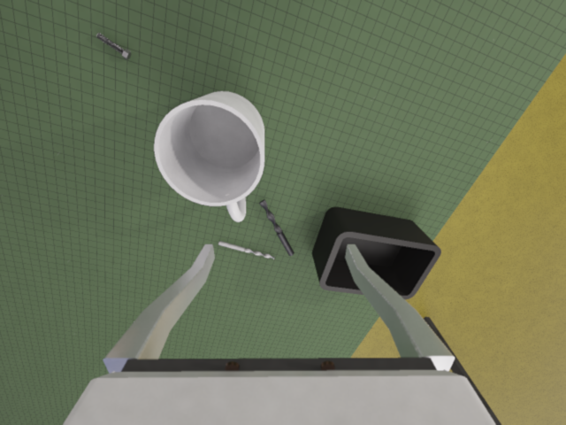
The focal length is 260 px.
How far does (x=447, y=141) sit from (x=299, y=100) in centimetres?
18.4

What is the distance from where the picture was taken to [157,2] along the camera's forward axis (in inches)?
8.90

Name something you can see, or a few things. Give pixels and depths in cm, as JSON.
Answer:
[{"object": "bolt", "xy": [114, 46], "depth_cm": 23.4}, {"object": "mug", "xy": [212, 150], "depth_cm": 28.8}, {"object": "bin", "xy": [378, 256], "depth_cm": 37.8}]

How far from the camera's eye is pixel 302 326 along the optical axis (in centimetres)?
44.7

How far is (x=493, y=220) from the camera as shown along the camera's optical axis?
139.5cm

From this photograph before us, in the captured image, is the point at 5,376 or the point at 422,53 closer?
the point at 422,53

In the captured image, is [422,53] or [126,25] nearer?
[126,25]

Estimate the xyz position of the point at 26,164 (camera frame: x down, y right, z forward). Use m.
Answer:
(-0.054, -0.287, 0.286)

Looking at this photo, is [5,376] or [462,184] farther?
[5,376]

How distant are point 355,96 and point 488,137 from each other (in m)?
0.17

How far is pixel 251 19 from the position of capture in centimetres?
23.6

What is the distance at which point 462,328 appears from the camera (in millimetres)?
1839

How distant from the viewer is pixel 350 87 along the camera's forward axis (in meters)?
0.27

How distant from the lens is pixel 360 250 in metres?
0.37

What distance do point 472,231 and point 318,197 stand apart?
1.50 m

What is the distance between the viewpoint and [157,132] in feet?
0.62

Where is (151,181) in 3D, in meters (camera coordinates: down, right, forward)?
(-0.036, -0.157, 0.305)

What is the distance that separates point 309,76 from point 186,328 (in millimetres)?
421
